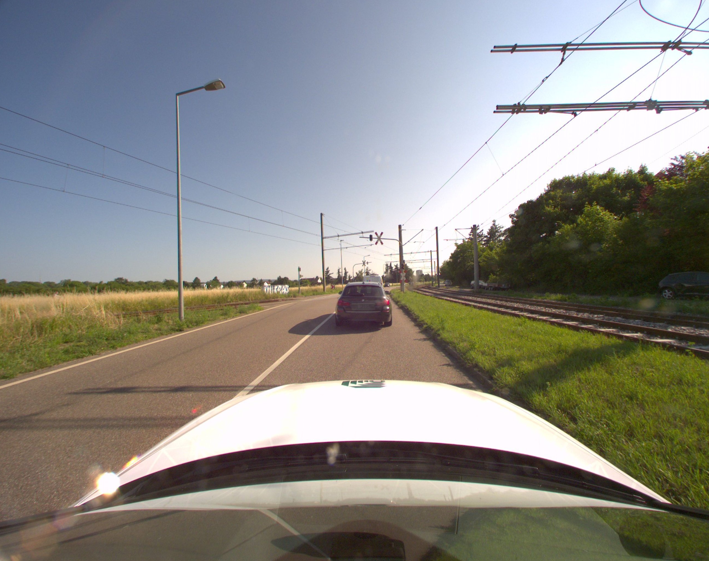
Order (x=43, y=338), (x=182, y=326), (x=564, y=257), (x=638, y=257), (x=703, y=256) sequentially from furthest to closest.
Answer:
(x=564, y=257) > (x=638, y=257) > (x=703, y=256) > (x=182, y=326) > (x=43, y=338)

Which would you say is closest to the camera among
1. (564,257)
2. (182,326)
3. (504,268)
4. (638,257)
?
(182,326)

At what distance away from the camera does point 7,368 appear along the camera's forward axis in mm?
4816

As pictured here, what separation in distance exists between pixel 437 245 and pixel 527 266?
2580cm

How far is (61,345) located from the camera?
6.10 metres

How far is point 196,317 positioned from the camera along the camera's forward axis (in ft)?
30.7

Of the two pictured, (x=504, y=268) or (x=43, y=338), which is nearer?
(x=43, y=338)

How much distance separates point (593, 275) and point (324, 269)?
27.4 meters

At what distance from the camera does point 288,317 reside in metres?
11.1

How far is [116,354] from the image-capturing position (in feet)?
19.0

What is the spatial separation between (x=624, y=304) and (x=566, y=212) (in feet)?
63.5

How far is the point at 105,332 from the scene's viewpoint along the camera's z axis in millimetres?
6600

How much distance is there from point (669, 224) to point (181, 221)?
2574 centimetres

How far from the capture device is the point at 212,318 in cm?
1041

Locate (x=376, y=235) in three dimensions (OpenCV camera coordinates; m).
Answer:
(2.14, -4.27, 25.79)

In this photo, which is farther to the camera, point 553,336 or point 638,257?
point 638,257

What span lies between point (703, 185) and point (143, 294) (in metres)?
32.5

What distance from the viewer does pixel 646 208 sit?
61.0 ft

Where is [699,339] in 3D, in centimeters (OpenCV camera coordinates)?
(701, 119, 530)

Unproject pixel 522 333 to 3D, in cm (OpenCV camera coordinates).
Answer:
(336, 103, 526)

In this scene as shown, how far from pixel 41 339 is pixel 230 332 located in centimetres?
372

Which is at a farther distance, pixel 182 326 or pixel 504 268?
pixel 504 268

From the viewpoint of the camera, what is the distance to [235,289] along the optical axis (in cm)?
2381
